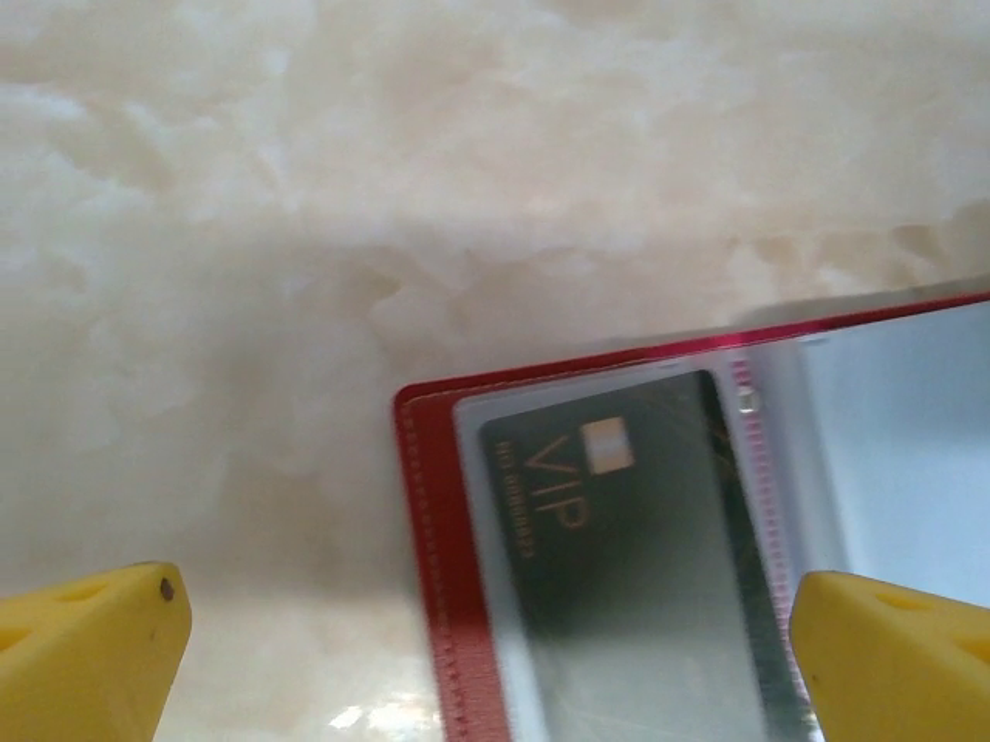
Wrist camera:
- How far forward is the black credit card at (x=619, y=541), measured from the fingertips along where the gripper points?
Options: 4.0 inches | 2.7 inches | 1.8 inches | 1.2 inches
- 1.2 inches
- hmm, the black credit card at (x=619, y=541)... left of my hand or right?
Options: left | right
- right
